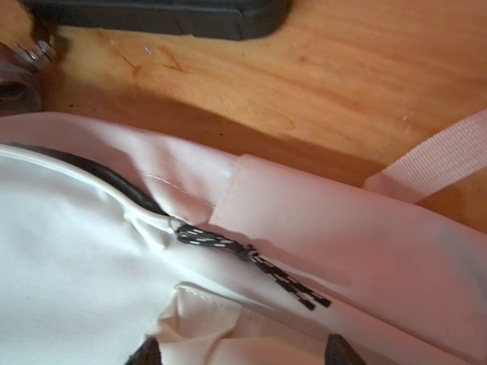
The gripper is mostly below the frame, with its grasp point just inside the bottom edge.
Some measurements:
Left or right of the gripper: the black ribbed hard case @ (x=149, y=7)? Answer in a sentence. Aligning the TCP with the black ribbed hard case @ (x=149, y=7) requires a shift to the left.
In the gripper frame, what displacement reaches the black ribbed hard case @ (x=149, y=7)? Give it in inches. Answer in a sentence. Measured from the fingertips in the gripper's own frame, the black ribbed hard case @ (x=149, y=7) lies 2.6 inches left, 5.0 inches up and 6.6 inches forward.
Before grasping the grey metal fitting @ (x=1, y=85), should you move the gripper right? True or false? false
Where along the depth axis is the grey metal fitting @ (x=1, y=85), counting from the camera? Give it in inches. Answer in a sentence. The distance from the camera to the grey metal fitting @ (x=1, y=85) is 8.1 inches.
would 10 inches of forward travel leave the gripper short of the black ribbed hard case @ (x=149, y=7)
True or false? false
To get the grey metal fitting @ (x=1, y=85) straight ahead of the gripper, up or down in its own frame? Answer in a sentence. For pointing at the grey metal fitting @ (x=1, y=85), the required vertical shift in the gripper frame is up.
